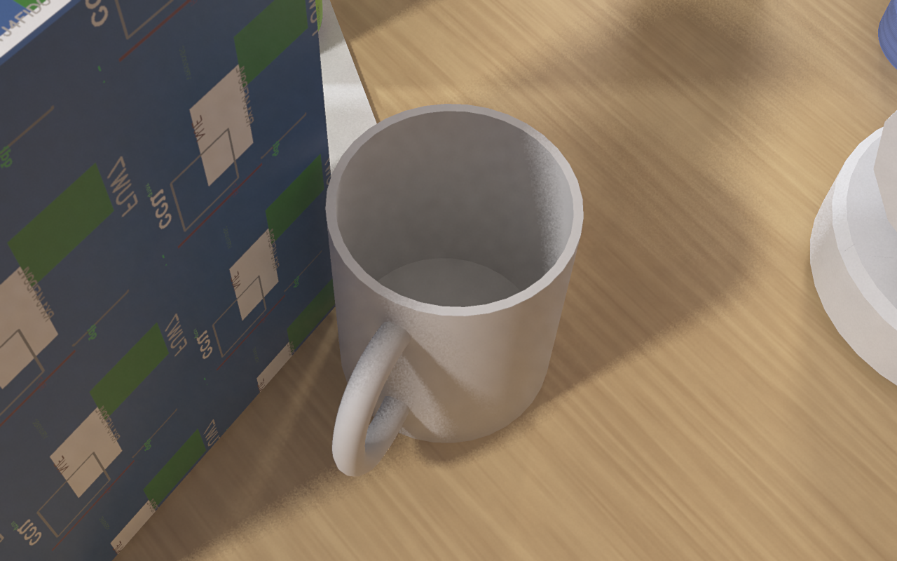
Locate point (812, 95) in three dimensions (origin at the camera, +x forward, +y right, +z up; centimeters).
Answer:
(49.2, 16.0, 8.1)

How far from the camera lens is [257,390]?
40.3 centimetres

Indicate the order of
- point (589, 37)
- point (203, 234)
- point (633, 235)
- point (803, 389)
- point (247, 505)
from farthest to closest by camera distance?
point (589, 37), point (633, 235), point (803, 389), point (247, 505), point (203, 234)

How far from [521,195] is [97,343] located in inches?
6.16

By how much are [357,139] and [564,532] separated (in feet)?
0.496

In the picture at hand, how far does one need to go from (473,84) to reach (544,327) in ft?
0.549

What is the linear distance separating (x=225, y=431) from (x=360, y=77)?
0.173 metres

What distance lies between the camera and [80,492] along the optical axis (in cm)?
32.7

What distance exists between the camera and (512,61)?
49.7 cm

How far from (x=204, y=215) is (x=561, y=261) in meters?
0.105

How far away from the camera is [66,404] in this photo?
29.5 cm

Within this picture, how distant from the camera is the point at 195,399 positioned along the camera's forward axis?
362 millimetres

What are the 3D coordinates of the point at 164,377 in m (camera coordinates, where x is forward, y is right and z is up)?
(0.335, -0.085, -0.029)

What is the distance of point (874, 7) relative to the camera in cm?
52.2

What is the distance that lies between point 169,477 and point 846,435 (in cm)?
24.1

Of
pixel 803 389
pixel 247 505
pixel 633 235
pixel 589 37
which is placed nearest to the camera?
pixel 247 505

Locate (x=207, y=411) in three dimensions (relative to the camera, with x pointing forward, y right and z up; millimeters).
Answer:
(375, -80, -44)

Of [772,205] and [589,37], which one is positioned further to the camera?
[589,37]

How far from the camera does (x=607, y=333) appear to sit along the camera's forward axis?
0.427m

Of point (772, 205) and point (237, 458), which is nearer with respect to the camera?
point (237, 458)

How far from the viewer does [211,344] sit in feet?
1.149

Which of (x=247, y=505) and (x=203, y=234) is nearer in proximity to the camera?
(x=203, y=234)

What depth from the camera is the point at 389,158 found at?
372 millimetres
